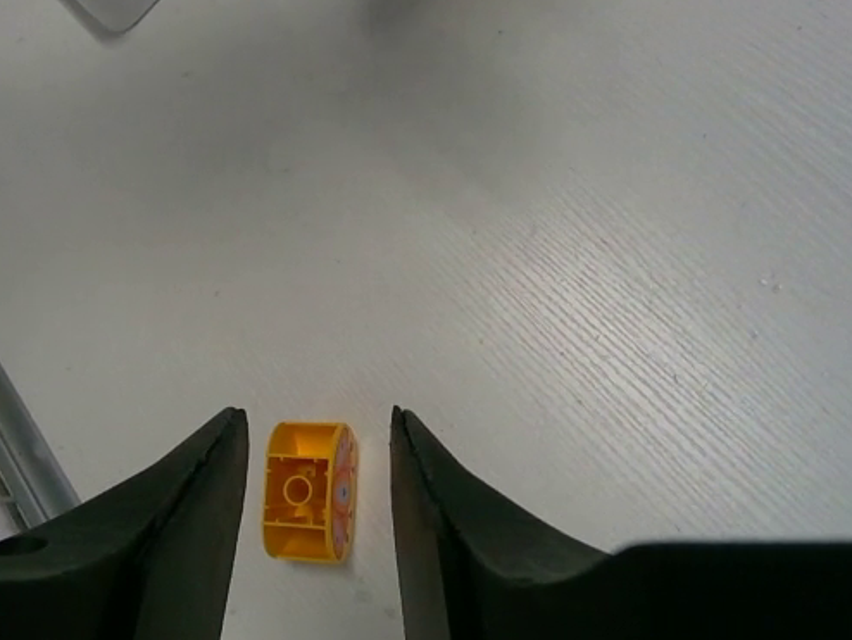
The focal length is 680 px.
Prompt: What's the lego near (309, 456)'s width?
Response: 4.3 centimetres

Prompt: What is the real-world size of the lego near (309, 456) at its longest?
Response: 6.1 centimetres

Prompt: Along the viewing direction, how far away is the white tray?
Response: 41.9 centimetres

